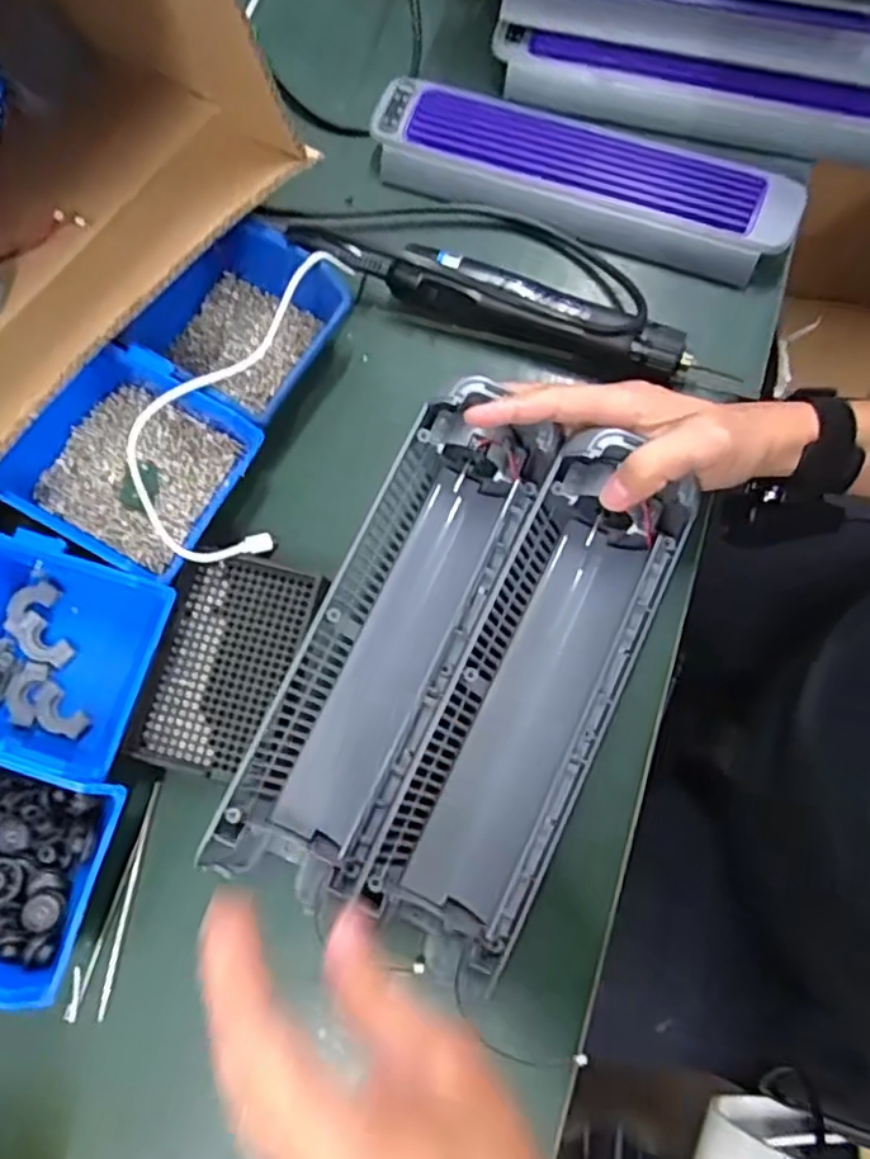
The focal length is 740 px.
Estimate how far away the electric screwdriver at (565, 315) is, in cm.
49.2
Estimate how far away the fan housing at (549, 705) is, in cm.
42.1
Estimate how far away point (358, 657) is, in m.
0.398
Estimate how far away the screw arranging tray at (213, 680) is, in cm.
45.4
